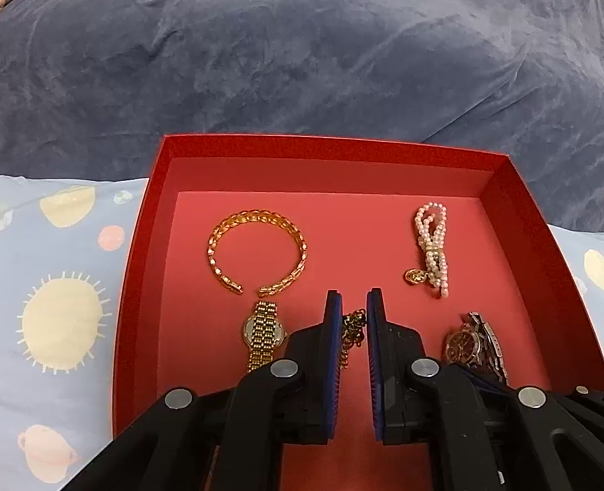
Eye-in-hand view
I'd like the distance from the camera to point column 548, row 352.

17.3 cm.

Depth reading at point column 240, row 311?

18.6 cm.

Distance from point column 229, row 158 to point column 269, row 215?

4.3 cm.

